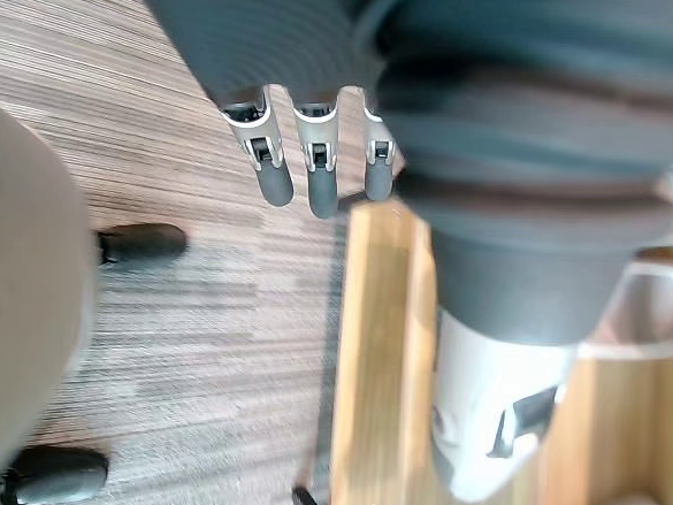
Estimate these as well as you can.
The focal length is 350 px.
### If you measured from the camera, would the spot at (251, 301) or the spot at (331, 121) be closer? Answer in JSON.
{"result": "spot at (331, 121)"}

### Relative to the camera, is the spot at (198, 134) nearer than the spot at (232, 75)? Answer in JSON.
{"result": false}

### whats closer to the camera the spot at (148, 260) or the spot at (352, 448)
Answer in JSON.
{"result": "spot at (148, 260)"}

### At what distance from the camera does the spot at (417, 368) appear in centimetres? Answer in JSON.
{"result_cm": 41.3}

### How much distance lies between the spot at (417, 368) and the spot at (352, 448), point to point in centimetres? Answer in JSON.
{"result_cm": 25.3}

